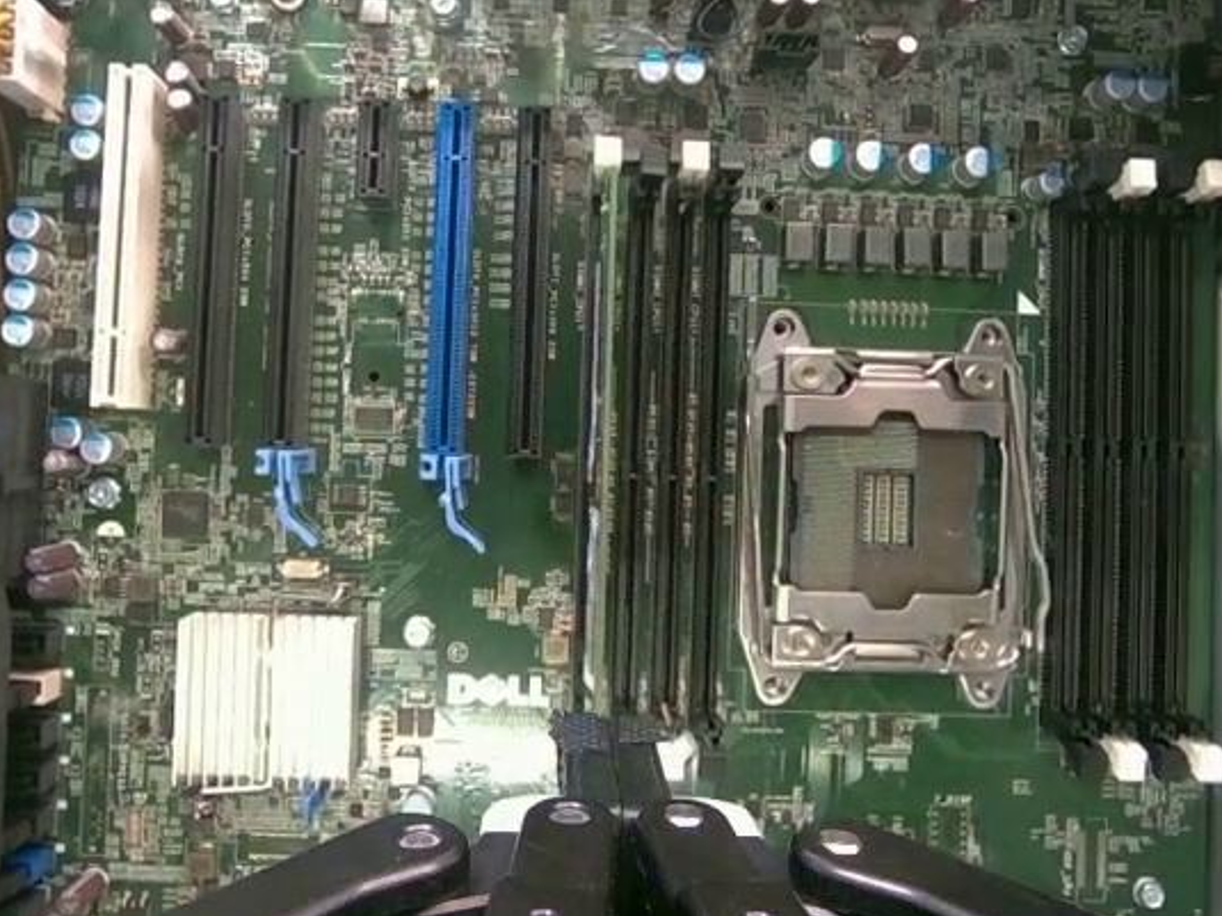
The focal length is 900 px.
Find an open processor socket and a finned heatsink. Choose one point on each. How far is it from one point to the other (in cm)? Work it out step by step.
Open processor socket: pixel (885, 499), depth ≈ 23.8 cm
Finned heatsink: pixel (266, 702), depth ≈ 22.5 cm
Offset in the image plane ≈ 16.8 cm
Depth offset = 23.8 - 22.5 = 1.3 cm
Straight-line distance = √(offset in the image plane² + depth offset²) = √(16.8² + 1.3²) = 16.9 cm
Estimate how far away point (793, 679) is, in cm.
23.7
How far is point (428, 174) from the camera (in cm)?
24.0
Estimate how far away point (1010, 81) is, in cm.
24.6
